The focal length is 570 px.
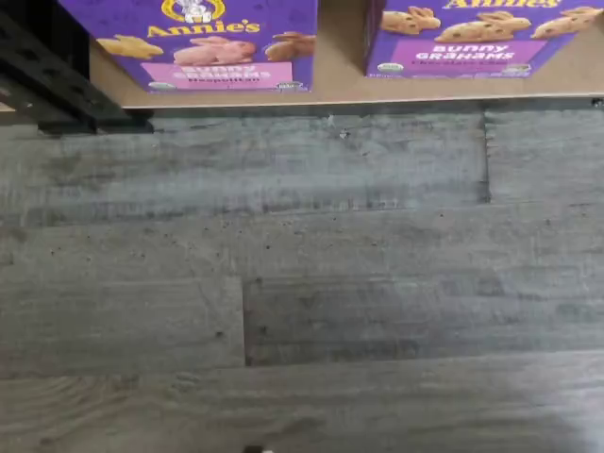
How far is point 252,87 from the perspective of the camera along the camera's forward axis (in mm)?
462

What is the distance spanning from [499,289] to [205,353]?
0.286 metres

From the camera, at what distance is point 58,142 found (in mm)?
556

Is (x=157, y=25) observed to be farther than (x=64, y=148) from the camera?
No

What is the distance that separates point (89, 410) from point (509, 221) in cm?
43.7

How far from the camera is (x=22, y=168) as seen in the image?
55.5 centimetres

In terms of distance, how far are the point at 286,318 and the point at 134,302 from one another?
146 mm

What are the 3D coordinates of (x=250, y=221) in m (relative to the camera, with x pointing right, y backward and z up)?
(-0.058, -0.549, 0.015)

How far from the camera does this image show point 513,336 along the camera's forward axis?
0.539m

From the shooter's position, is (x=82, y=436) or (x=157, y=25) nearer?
(x=157, y=25)

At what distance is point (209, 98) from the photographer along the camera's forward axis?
48.0 cm

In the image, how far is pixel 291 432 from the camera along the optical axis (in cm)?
53.7

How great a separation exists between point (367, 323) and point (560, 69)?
0.279 m

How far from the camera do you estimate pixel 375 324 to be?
1.777ft

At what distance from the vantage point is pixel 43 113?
0.495m

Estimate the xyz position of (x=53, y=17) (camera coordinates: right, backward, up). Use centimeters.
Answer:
(-19.2, -42.8, 16.4)

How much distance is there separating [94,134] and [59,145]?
3.6cm

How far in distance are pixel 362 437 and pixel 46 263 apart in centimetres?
34.3

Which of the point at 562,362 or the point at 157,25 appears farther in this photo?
the point at 562,362

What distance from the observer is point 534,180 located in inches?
21.60

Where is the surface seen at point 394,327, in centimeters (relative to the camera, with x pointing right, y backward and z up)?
(8.0, -54.1, -8.6)
